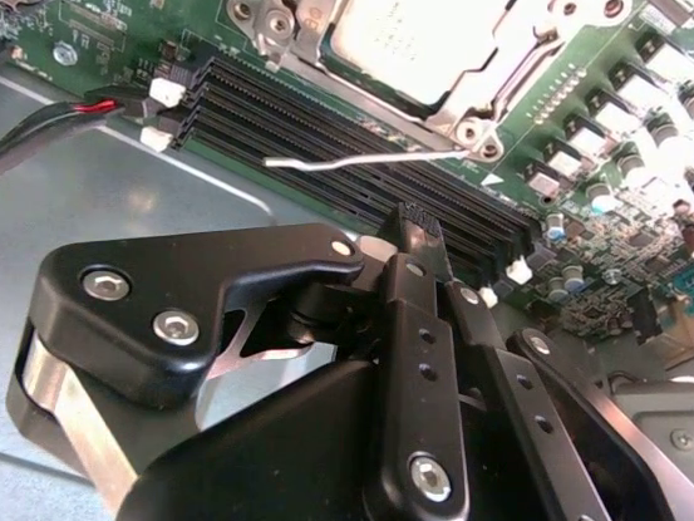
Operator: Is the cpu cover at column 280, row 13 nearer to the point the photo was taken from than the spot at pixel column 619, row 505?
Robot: no
